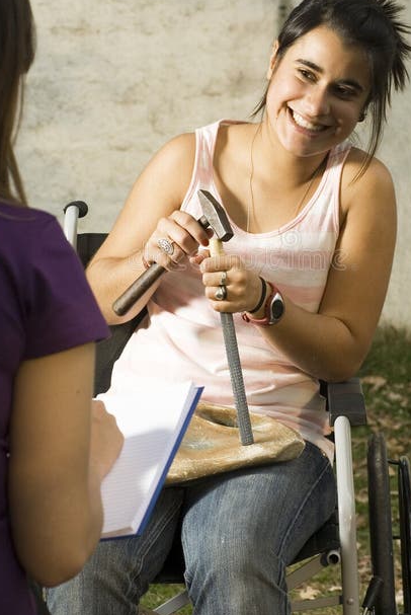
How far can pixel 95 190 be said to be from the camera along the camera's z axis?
6.13 metres

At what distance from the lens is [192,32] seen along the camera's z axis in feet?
19.9

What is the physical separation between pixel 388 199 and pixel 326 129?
0.78ft

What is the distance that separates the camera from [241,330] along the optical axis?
2677mm

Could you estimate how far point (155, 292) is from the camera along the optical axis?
2788 millimetres

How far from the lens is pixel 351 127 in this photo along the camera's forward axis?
273 centimetres

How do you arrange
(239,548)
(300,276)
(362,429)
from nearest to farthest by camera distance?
(239,548), (300,276), (362,429)

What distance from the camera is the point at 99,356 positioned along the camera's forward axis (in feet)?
9.47

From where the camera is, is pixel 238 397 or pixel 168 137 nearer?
pixel 238 397

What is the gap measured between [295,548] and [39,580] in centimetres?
114

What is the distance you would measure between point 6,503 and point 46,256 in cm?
28

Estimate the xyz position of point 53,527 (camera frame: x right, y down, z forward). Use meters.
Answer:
(-0.17, 0.24, 1.30)

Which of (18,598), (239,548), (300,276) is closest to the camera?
(18,598)

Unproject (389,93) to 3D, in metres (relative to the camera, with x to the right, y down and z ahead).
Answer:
(0.44, -0.51, 2.74)

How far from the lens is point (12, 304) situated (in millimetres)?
1214

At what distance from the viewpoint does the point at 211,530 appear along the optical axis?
2.32m

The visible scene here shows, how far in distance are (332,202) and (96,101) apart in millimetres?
3481

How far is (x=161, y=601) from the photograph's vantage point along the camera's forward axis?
4024mm

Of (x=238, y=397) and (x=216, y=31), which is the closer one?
(x=238, y=397)

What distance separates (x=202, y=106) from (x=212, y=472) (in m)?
4.01

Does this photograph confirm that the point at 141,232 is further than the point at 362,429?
No

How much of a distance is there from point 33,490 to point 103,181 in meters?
4.93

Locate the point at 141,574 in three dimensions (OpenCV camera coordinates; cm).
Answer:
(-13, 53, 235)
